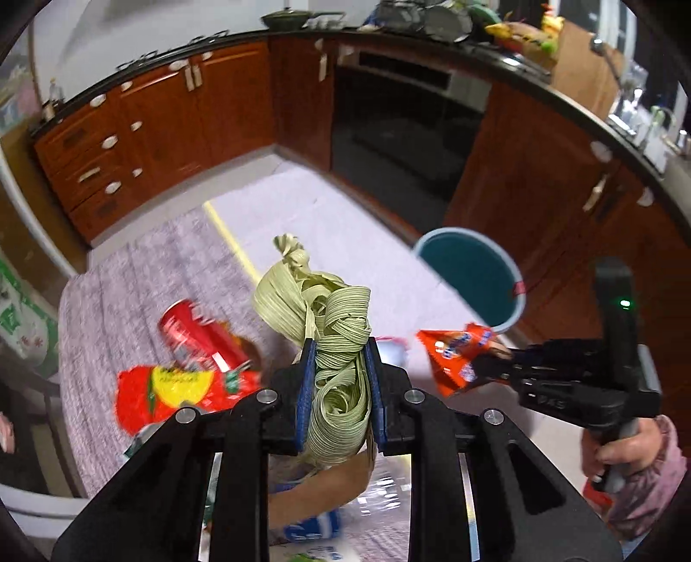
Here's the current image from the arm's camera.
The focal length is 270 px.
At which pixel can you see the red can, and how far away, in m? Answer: (194,333), 0.22 metres
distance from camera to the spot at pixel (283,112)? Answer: I'd say 1.18 metres.
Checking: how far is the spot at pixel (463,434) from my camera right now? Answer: Estimated at 0.06 metres.
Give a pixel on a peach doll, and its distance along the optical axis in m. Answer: I can't spot any peach doll.
